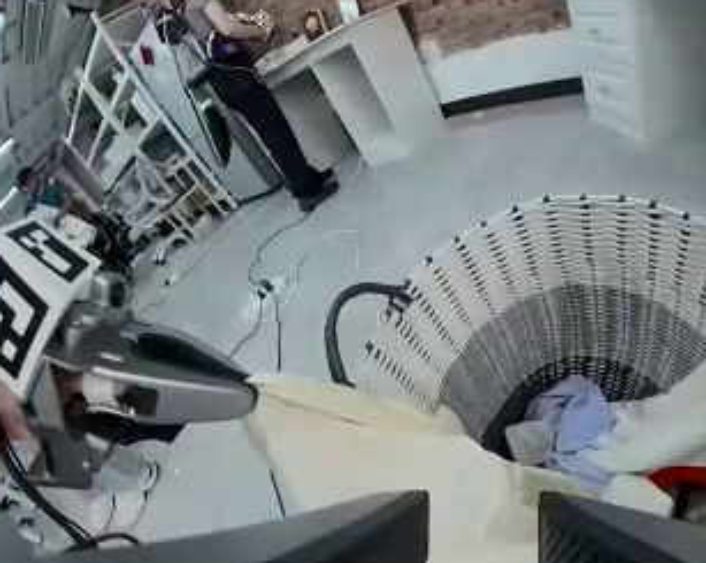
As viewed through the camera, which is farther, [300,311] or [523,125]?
[523,125]

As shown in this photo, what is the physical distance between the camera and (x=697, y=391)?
18.2 centimetres

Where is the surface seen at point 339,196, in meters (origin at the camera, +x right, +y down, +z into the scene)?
(-0.084, -0.461, 1.966)

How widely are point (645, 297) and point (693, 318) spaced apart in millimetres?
74

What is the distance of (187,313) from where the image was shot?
2055mm

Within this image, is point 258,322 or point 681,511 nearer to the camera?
point 681,511

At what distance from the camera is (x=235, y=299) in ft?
5.742

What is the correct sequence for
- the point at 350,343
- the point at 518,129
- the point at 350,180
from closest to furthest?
the point at 350,343 → the point at 518,129 → the point at 350,180

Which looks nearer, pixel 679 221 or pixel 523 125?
pixel 679 221

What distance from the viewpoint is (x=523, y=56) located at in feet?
5.145

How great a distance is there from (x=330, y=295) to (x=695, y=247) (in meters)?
1.126

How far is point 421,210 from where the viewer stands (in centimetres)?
135.5

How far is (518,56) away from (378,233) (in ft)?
4.181

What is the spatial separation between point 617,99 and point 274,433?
4.706ft

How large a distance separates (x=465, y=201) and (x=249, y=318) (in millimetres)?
991

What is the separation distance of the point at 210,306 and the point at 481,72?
1.931 metres

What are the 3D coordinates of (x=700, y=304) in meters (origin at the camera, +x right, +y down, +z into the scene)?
(0.350, 0.014, 0.238)

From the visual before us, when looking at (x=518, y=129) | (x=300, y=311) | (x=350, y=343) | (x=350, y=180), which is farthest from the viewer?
(x=350, y=180)

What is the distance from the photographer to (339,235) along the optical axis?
1.594 meters

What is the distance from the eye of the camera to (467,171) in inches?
55.22

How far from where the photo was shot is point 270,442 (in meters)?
0.233

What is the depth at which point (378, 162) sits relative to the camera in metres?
2.025

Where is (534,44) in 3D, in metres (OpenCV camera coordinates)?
(0.830, -1.285, 1.491)
